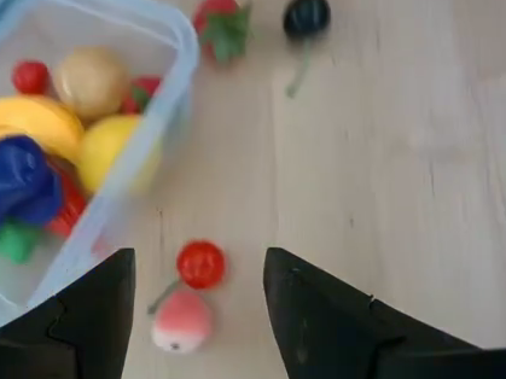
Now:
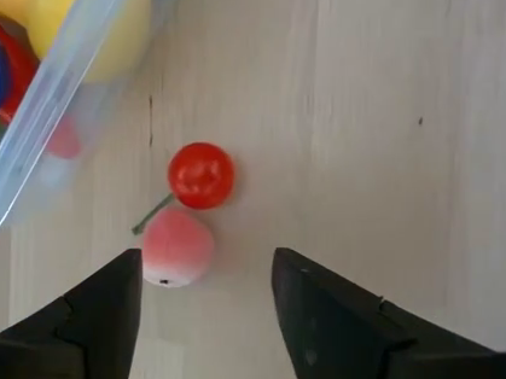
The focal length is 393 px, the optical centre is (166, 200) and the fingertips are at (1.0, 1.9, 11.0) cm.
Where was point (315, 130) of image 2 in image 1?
[279, 232]
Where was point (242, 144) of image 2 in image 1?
[229, 242]
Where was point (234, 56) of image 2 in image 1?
[220, 181]
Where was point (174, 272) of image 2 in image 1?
[181, 335]
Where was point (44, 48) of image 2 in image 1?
[94, 177]
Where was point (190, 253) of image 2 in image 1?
[194, 323]
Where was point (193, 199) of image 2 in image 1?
[196, 281]
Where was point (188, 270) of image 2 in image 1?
[194, 336]
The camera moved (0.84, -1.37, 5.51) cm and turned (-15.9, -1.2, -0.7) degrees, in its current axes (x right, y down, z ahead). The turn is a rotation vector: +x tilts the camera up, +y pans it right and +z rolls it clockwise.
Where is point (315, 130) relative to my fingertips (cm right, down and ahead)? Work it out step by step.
Same point in image 1: (279, 232)
Lens distortion: small
Corrected for the turn = (279, 232) rotated by (15.9, 1.2, 0.7) degrees = (290, 123)
Disparity in x = 290 - 315 = -25 px
Pixels from centre = 290 - 166 = 124 px
Depth = (focal length · move right - pixels from centre · move ahead) / disparity = (393 · 0.84 - 124 · 5.51) / (-25) = (330.12 - 683.24) / (-25) = -353.12 / (-25) = 14.1 cm
Right of the camera = (x - centre x) · depth / focal length = (315 - 166) · 14.1 / 393 = 5.3 cm
Down from the camera = (y - centre y) · depth / focal length = (130 - 200) · 14.1 / 393 = -2.5 cm
Offset = (right, down, depth) - fingertips = (5.3, -2.5, 14.1) - (1.0, 1.9, 11.0) = (4.3, -4.4, 3.1) cm
Between the fingers? no
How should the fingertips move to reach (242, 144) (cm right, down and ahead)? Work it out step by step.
Same point in image 1: (229, 242)
Lens distortion: small
Corrected for the turn = (229, 242) rotated by (15.9, 1.2, 0.7) degrees = (238, 133)
Disparity in y = 133 - 144 = -11 px
Pixels from centre = 133 - 200 = -67 px
Depth = (focal length · move down - pixels from centre · move ahead) / disparity = (393 · (-1.37) - (-67) · 5.51) / (-11) = (-538.41 - (-369.17)) / (-11) = -169.24 / (-11) = 15.4 cm
Right of the camera = (x - centre x) · depth / focal length = (242 - 166) · 15.4 / 393 = 3.0 cm
Down from the camera = (y - centre y) · depth / focal length = (144 - 200) · 15.4 / 393 = -2.2 cm
Offset = (right, down, depth) - fingertips = (3.0, -2.2, 15.4) - (1.0, 1.9, 11.0) = (2.0, -4.1, 4.4) cm
Between the fingers? no
